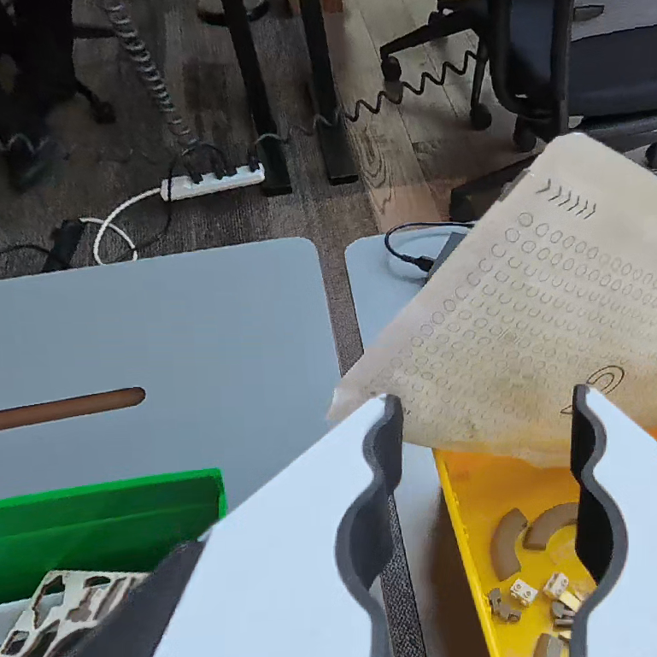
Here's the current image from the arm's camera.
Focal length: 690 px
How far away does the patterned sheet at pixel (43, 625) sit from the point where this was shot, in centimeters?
40.1
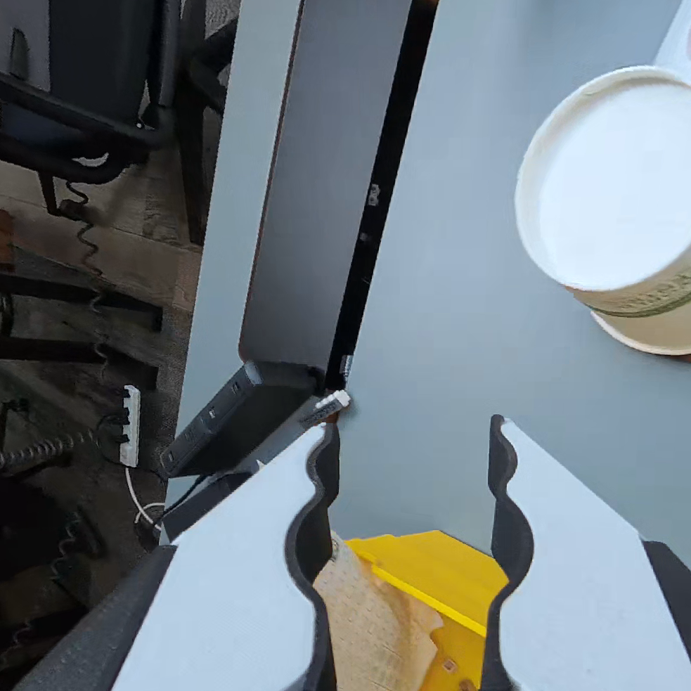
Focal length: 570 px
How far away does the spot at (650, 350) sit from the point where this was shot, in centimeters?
25.9
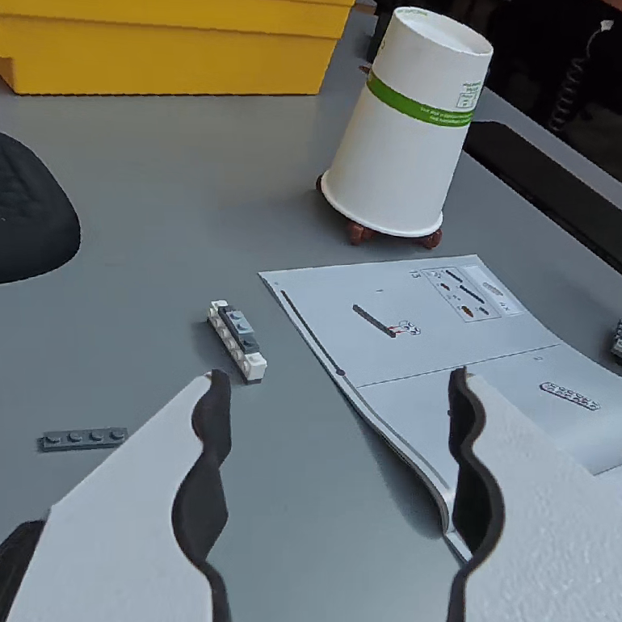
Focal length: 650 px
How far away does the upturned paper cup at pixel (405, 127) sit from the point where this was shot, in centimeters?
41.4
